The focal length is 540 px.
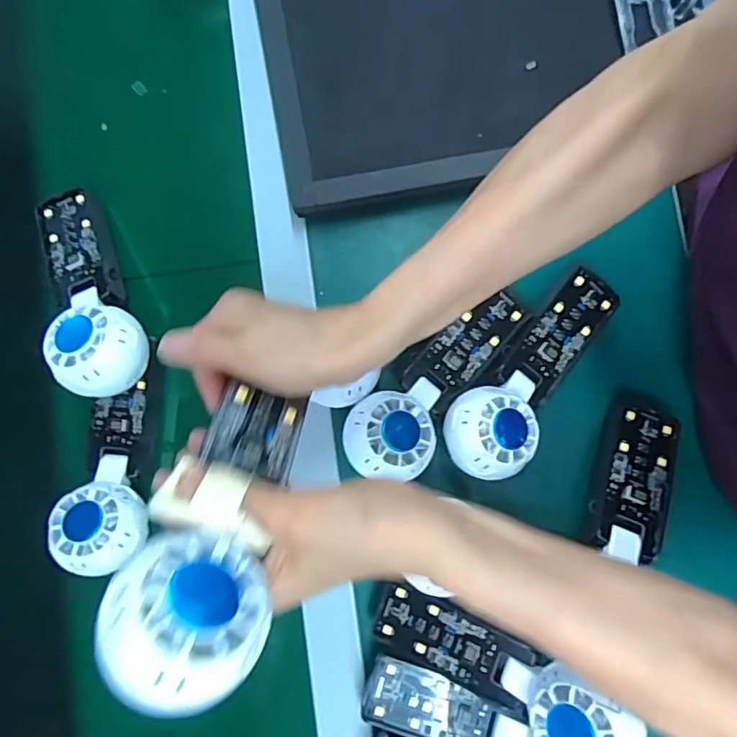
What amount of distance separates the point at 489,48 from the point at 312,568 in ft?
1.369

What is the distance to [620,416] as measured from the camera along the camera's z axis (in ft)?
1.284

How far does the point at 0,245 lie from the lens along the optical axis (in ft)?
2.549

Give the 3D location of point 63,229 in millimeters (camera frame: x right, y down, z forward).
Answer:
(-234, -107, 417)

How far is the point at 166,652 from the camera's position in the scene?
0.187 meters

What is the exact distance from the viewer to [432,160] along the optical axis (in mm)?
413

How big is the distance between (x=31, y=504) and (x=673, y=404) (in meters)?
0.796

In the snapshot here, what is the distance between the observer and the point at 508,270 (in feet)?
0.941

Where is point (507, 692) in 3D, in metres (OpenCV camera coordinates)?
(0.088, 0.205, 0.344)

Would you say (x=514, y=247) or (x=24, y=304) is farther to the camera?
(x=24, y=304)

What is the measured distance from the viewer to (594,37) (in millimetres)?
433

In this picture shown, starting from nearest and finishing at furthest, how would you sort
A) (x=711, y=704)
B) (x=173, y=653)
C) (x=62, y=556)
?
1. (x=173, y=653)
2. (x=711, y=704)
3. (x=62, y=556)

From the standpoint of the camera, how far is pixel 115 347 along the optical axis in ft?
1.177

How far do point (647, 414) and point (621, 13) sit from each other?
321mm

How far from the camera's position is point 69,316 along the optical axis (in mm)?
362

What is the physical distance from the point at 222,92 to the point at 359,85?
7.90 inches

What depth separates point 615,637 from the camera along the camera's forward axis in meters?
0.240

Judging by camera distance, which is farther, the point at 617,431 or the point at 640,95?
the point at 617,431

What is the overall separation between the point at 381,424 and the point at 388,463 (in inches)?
1.02

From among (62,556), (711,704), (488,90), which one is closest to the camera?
(711,704)

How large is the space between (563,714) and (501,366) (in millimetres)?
215

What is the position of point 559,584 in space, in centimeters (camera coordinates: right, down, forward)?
(8.8, 9.9, 25.0)

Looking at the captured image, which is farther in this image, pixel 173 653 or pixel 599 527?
pixel 599 527
